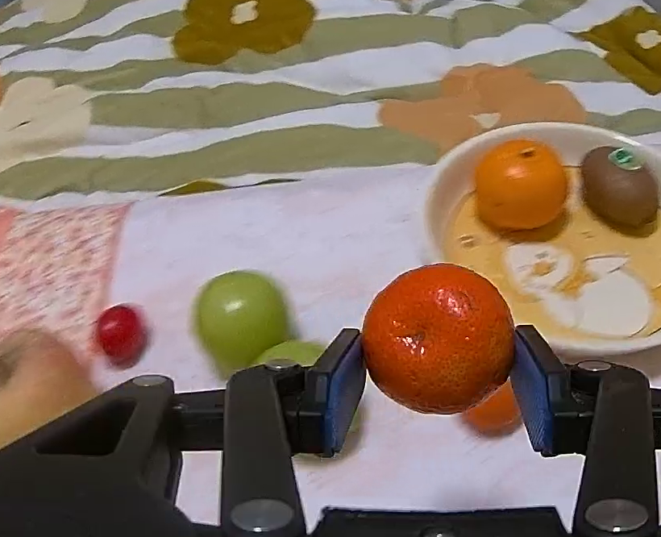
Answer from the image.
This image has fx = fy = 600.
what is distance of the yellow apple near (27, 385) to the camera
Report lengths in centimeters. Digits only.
26.5
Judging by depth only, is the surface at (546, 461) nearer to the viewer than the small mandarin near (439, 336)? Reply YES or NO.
NO
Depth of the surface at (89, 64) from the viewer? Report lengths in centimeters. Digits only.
95.4
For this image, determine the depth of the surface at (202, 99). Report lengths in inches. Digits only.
33.3
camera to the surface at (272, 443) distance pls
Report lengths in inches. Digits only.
3.4
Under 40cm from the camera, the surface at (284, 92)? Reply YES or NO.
NO
